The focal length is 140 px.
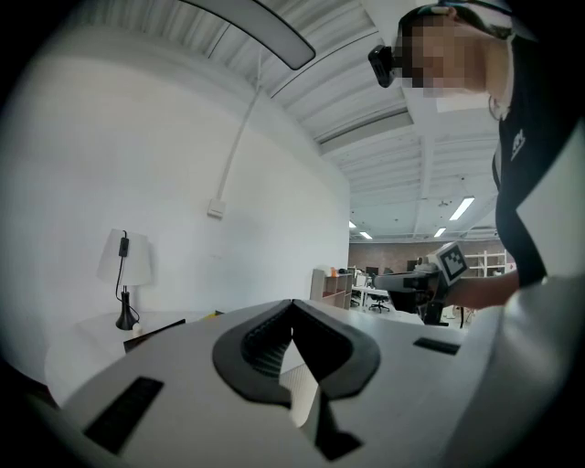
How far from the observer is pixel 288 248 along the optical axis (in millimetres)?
1146

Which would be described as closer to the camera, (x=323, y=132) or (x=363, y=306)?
(x=323, y=132)

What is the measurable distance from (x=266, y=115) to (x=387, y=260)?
5.786m

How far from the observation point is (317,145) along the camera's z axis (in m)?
1.601

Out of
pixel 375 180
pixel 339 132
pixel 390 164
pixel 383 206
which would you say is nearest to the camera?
pixel 339 132

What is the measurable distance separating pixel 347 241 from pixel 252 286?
5.616ft

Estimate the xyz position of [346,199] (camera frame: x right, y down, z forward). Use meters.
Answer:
(0.933, -0.556, 2.172)

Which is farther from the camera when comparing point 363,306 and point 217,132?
point 363,306

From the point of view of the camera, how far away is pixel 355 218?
159.19 inches

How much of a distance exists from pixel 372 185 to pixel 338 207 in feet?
3.700

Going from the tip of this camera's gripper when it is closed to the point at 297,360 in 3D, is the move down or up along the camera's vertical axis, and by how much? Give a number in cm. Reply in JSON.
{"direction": "down", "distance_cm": 41.9}

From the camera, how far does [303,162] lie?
4.468 ft

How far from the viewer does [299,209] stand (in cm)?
126.9

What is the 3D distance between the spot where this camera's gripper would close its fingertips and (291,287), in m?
1.123

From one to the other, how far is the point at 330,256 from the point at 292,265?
69.6cm

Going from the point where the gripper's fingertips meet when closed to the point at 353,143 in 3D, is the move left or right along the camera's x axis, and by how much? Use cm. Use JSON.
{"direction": "right", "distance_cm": 70.0}

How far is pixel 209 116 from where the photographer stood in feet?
2.194

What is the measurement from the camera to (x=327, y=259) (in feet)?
5.314

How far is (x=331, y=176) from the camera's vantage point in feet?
5.941

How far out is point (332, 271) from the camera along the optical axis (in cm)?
136.2

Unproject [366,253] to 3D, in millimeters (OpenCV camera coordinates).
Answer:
(3073, 836, 5132)

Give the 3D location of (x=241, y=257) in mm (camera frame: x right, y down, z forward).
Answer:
(-313, 155, 845)

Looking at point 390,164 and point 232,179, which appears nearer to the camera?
point 232,179

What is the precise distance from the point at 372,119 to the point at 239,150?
1468 millimetres

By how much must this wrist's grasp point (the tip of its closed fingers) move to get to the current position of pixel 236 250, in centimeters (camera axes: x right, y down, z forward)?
(-34.6, 5.8, 70.9)

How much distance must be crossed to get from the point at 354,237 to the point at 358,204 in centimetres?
191.9

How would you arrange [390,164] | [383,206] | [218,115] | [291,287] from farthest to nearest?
[383,206]
[390,164]
[291,287]
[218,115]
